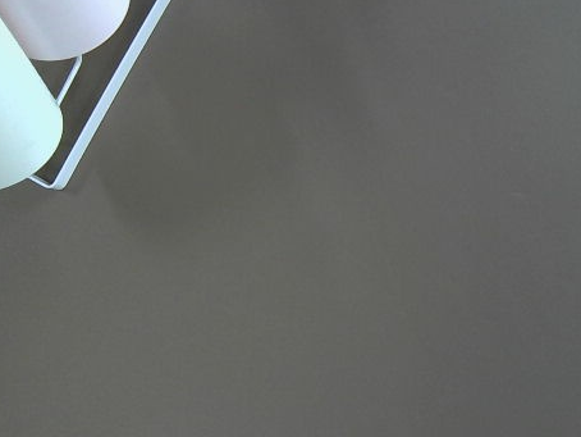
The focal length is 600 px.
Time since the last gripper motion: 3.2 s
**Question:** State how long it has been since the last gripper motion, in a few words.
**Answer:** 3.2 seconds

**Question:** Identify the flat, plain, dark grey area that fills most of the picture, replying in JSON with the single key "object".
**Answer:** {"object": "bare surface, such as a tabletop"}

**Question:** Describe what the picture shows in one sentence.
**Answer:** A mostly empty dark grey surface is shown, with part of a white frame and two smooth, pale, rounded objects at the top left.

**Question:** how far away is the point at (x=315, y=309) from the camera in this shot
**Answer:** Roughly 15.1 in.

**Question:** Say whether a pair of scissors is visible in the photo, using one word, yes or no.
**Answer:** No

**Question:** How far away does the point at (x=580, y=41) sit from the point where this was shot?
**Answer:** Roughly 14.6 in.

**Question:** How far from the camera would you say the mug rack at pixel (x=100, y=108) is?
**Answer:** Roughly 15.7 in.

